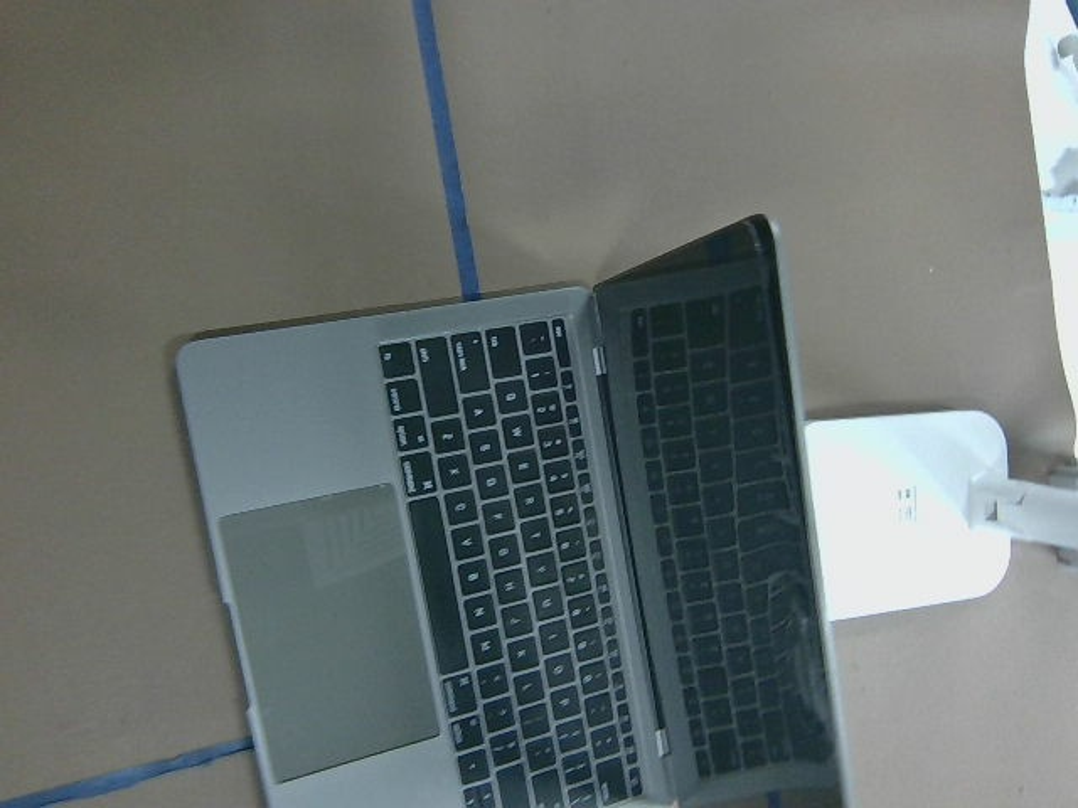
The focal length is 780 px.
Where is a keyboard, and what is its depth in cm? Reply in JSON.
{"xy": [489, 430], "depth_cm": 41.7}
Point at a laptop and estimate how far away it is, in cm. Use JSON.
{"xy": [511, 522], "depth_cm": 42.2}
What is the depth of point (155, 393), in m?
0.373
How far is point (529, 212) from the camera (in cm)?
42.5
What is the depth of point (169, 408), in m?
0.375
